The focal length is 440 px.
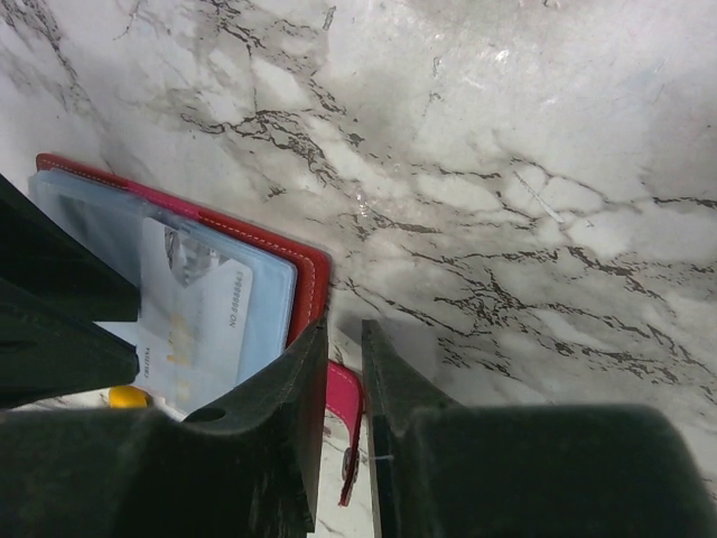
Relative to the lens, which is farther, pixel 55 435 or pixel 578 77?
pixel 578 77

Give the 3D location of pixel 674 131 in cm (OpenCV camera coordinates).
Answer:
(7.0, -3.2, 9.7)

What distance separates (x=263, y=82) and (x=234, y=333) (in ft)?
0.300

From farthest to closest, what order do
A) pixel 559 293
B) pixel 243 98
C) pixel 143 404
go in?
1. pixel 143 404
2. pixel 243 98
3. pixel 559 293

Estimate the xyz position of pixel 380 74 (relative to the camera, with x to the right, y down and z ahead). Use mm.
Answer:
(5, -56, 124)

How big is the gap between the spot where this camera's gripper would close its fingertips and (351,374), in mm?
22

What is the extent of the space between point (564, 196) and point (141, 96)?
0.155 meters

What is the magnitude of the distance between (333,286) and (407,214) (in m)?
0.038

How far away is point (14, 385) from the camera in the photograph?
14.0 centimetres

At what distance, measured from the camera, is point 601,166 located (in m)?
0.106

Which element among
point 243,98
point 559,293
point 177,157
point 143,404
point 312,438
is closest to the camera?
point 312,438

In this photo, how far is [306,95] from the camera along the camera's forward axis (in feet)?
0.446

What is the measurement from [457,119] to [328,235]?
0.056 meters

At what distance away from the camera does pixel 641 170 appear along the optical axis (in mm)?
103

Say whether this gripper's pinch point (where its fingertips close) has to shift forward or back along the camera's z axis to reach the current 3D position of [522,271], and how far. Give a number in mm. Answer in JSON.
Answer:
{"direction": "back", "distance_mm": 27}

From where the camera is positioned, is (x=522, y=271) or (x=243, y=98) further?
(x=243, y=98)

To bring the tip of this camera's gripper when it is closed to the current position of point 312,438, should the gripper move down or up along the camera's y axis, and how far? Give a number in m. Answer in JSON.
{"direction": "down", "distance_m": 0.018}

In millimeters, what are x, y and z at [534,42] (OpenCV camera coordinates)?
(42, -55, 104)

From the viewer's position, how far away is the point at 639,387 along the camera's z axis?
4.63 inches

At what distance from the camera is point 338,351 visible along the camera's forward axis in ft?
0.528

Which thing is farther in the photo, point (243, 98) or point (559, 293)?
point (243, 98)

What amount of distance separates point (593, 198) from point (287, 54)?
0.098 meters

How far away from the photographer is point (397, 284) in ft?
0.466

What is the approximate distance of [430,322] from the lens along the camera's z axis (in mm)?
141

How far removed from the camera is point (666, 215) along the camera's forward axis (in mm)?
103

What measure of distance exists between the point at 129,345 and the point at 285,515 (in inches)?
4.54

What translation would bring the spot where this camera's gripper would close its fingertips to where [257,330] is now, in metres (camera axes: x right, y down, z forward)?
(-0.033, 0.002, 0.015)
